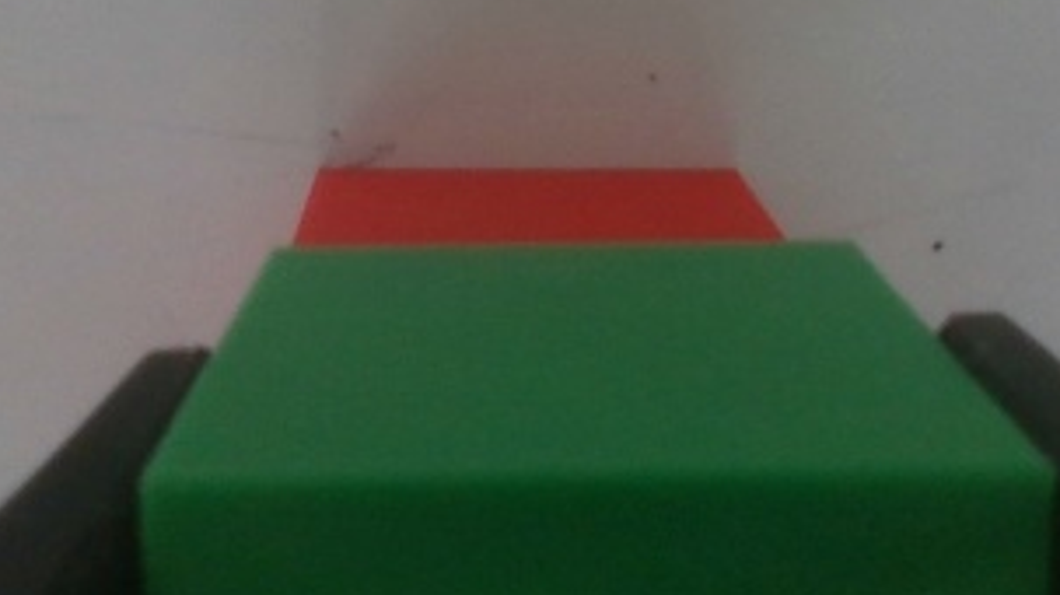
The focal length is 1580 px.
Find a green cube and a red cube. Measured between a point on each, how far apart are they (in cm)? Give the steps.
Green cube: pixel (596, 470), depth ≈ 9.5 cm
Red cube: pixel (536, 201), depth ≈ 16.2 cm
Difference across the image ≈ 1.2 cm
Depth difference = 16.2 - 9.5 = 6.7 cm
Distance = √(difference across the image² + depth difference²) = √(1.2² + 6.7²) = 6.8 cm
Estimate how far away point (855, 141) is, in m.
0.170
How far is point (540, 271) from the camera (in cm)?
13.8
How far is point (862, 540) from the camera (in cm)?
9.5
